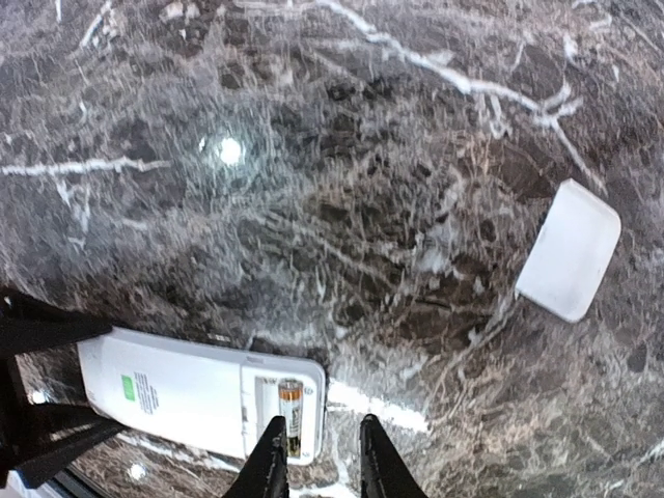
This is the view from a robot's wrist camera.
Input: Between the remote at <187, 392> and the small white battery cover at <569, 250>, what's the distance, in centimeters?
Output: roughly 18.9 cm
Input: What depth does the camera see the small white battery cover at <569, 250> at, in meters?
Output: It's 0.133 m away.
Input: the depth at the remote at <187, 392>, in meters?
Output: 0.152 m from the camera.
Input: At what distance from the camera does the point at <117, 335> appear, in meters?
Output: 0.159 m, roughly.
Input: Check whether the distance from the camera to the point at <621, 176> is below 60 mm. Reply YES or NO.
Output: NO
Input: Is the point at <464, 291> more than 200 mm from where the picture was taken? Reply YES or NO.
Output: NO
